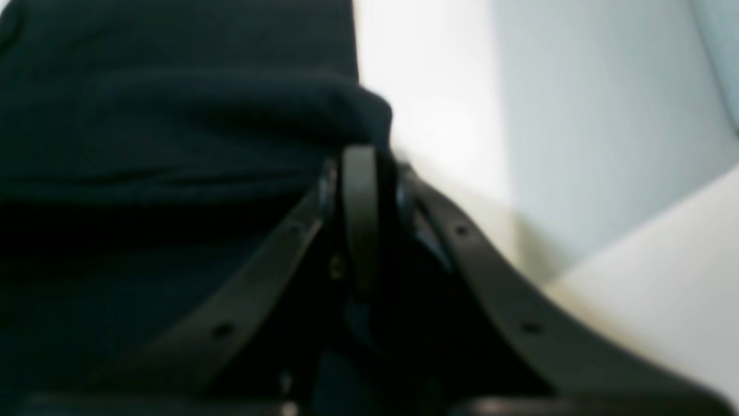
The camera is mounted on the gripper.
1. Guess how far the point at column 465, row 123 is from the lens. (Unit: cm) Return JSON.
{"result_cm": 19.1}
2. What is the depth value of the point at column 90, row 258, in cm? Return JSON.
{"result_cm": 15.5}
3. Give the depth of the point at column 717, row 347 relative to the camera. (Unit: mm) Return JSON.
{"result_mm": 163}
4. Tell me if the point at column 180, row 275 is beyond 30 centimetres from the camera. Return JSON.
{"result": false}
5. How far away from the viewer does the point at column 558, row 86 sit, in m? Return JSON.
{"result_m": 0.198}
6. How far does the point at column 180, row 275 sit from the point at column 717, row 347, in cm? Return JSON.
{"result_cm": 23.9}
